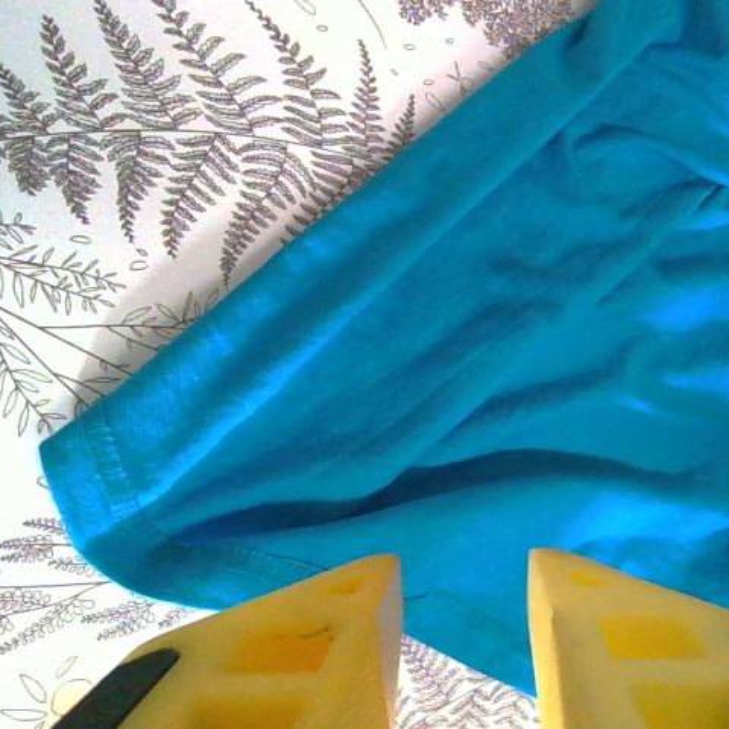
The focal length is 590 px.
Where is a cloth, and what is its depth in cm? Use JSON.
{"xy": [593, 333], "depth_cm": 28.0}
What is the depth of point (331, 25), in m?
0.224
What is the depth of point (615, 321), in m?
0.288
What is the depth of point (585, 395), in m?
0.273
